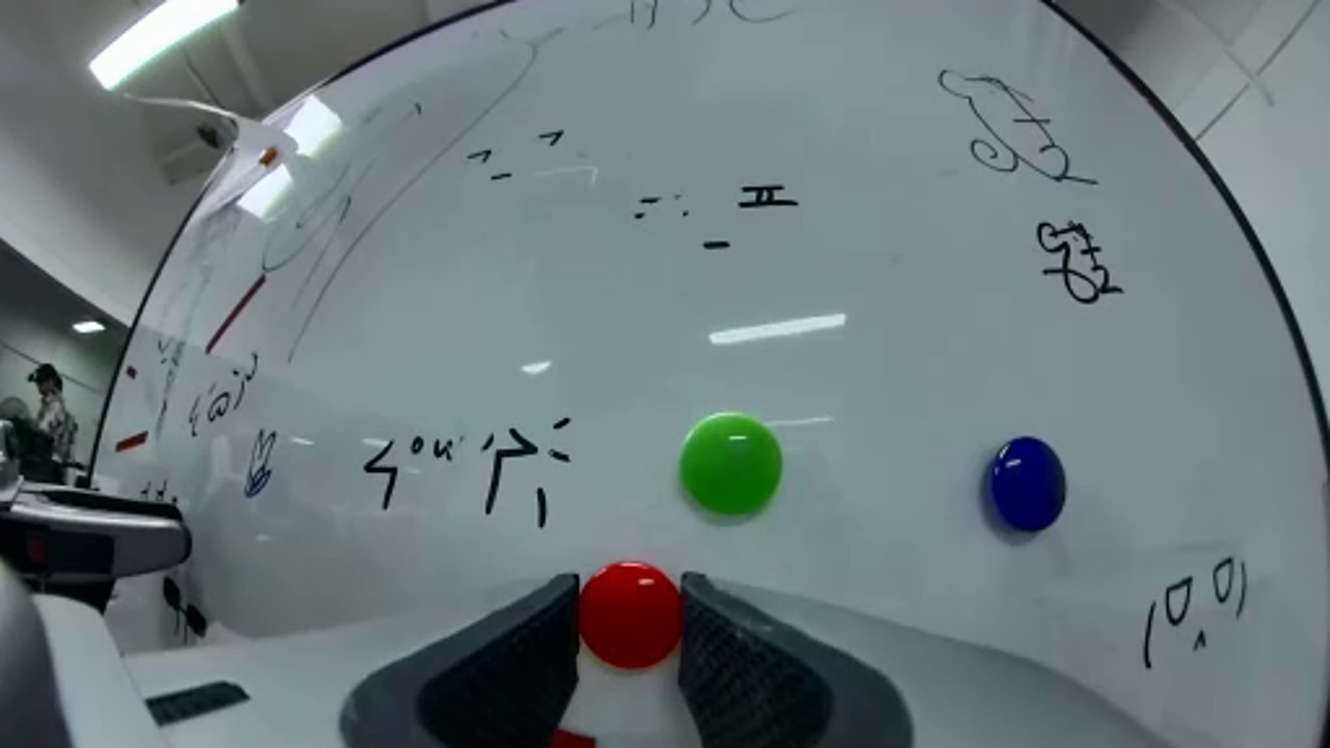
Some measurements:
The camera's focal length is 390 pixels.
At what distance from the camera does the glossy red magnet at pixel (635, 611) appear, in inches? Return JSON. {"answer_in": 4.1}
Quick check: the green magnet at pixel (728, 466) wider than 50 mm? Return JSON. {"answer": false}
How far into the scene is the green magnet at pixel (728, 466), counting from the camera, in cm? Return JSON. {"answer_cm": 10.9}
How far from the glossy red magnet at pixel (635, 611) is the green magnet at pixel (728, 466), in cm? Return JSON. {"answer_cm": 5.0}
